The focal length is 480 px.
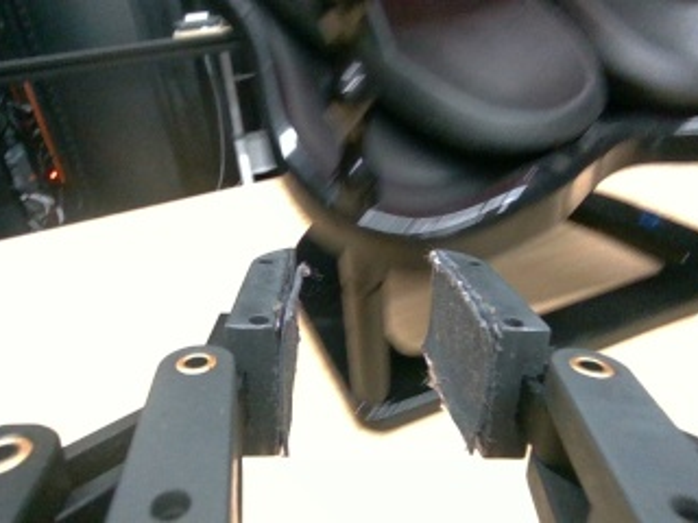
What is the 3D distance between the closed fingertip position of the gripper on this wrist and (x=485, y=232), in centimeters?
7.4

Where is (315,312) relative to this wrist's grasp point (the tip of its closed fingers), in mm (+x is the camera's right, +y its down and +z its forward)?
(-23, 23, 170)

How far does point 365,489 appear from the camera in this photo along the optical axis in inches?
7.77

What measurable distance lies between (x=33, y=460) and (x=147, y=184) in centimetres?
176.1

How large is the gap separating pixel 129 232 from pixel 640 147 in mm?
403

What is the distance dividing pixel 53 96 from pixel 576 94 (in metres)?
1.867

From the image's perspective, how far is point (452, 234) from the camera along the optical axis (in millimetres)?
167

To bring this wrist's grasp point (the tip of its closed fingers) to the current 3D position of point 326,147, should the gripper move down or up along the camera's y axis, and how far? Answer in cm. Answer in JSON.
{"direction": "up", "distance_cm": 5.4}

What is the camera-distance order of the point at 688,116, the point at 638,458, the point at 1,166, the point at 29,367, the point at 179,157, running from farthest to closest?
the point at 179,157 → the point at 1,166 → the point at 29,367 → the point at 688,116 → the point at 638,458

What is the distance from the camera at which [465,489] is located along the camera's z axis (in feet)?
0.641

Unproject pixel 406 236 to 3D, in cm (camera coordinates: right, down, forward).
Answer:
(2.0, -0.9, 16.6)

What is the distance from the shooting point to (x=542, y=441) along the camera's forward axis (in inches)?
2.82

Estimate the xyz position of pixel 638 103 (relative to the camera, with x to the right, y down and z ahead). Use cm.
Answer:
(12.7, -7.0, 21.7)

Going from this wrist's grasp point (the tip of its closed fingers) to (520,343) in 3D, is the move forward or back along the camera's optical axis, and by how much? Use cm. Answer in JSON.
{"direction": "back", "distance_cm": 3.9}

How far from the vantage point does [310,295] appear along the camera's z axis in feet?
0.985

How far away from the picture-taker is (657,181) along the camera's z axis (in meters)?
0.432

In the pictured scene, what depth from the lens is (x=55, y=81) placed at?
155.4cm

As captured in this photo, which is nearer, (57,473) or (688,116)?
(57,473)

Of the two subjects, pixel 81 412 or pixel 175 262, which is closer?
pixel 81 412

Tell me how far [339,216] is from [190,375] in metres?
0.111

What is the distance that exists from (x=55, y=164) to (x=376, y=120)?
6.169ft

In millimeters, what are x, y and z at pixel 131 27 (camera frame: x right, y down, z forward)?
(-676, -731, 1424)

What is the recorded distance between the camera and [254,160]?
65.99 inches

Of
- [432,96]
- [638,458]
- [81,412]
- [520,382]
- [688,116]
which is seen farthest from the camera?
[81,412]

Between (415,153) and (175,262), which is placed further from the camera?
(175,262)

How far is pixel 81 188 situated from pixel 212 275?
170.8cm

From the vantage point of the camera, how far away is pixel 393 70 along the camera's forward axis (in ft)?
0.605
